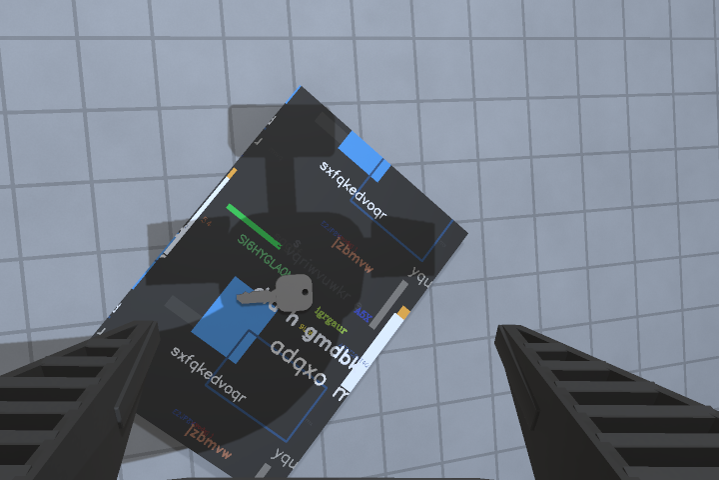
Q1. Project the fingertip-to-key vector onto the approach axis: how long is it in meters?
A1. approx. 0.156 meters

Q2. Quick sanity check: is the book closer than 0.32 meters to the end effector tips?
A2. yep

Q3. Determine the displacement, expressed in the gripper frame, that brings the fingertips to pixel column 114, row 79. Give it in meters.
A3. 0.118 meters to the left / 0.011 meters up / 0.205 meters forward

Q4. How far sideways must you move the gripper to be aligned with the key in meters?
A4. 0.026 meters to the left

